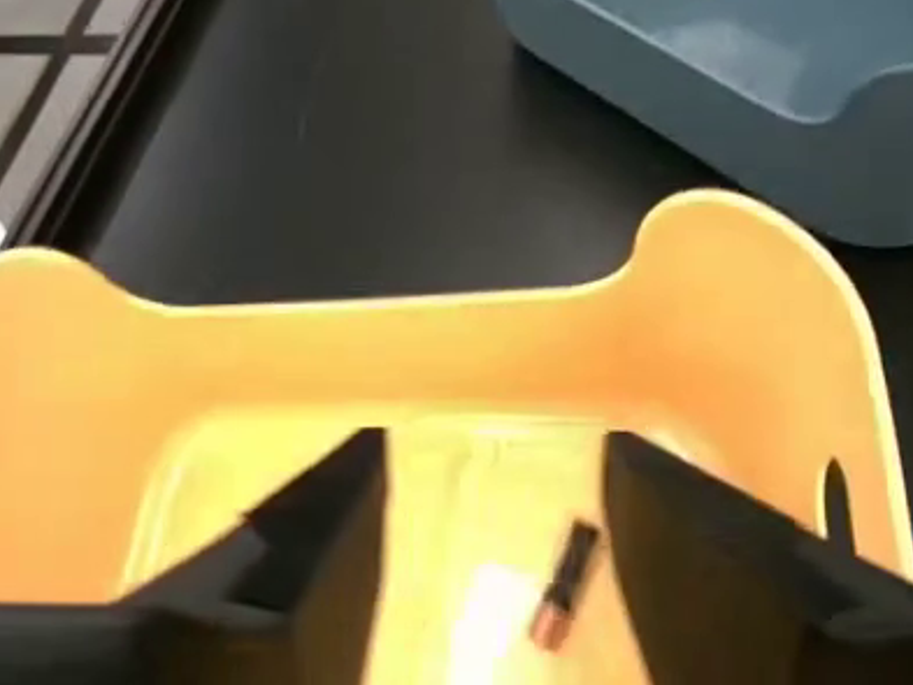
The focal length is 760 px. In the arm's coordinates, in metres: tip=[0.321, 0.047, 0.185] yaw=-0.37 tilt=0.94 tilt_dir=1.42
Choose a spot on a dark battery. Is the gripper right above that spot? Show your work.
Dark battery: at (563, 588)
Where the gripper would land: (609, 660)
Gap right in the picture ≈ -0.012 m
Gap up in the picture ≈ 0.022 m
Picture right, in the arm's axes = (cos(yaw), sin(yaw)) = (cos(-0.37), sin(-0.37)) = (0.932, -0.362)
Picture up, in the arm's axes = (-sin(yaw), cos(yaw)) = (0.362, 0.932)
Move = gap right × picture right + gap up × picture up = -0.012 × (0.932, -0.362) + 0.022 × (0.362, 0.932) = (-0.003, 0.025) m
New position = tip + move = (0.321, 0.047) + (-0.003, 0.025) = (0.318, 0.072) m
Length of the move = √((-0.003)² + 0.025²) = 0.025 m
Lined up (within 0.02 m)? 0.025 ≥ 0.02, so no
